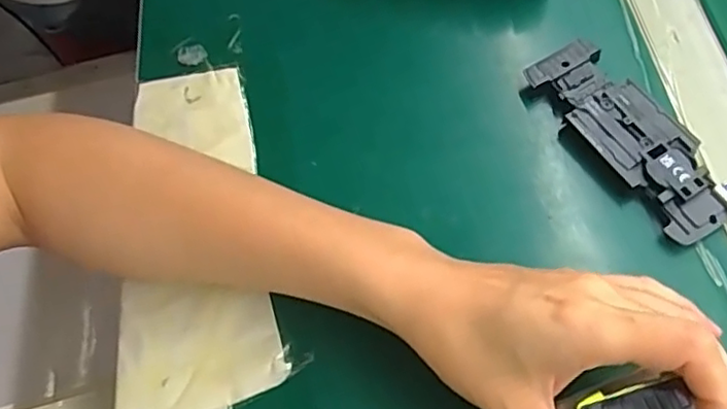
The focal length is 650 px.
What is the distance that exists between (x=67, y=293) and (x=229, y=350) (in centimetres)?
39.4

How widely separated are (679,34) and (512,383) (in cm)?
24.0

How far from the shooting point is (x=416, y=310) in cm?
25.6

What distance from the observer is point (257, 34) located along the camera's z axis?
38.4 cm

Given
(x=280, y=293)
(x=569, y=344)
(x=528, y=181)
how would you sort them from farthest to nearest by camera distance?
(x=528, y=181)
(x=280, y=293)
(x=569, y=344)

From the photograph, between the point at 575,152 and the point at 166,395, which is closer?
the point at 166,395

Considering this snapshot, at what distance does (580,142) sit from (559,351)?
0.494 feet

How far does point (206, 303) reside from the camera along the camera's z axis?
12.64 inches

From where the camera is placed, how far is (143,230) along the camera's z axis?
0.300 meters

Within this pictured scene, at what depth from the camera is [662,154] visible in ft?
1.039

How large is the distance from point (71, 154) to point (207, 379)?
119 mm

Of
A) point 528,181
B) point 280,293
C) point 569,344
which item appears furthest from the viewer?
point 528,181

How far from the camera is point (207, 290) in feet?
1.055

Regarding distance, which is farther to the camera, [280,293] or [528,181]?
[528,181]

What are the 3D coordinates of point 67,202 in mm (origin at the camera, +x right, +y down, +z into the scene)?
(-130, -2, 299)

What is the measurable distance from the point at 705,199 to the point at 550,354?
0.139 metres

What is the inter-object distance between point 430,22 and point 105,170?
0.657 ft

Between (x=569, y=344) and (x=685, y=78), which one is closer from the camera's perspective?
(x=569, y=344)

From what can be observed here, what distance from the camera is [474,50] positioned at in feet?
1.230

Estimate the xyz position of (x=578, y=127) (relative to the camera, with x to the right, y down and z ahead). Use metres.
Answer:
(0.113, -0.040, 0.331)

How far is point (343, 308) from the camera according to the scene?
0.929 feet

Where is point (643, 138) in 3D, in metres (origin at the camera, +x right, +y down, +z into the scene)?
(0.143, -0.034, 0.321)

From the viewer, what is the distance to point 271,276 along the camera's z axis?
0.296m
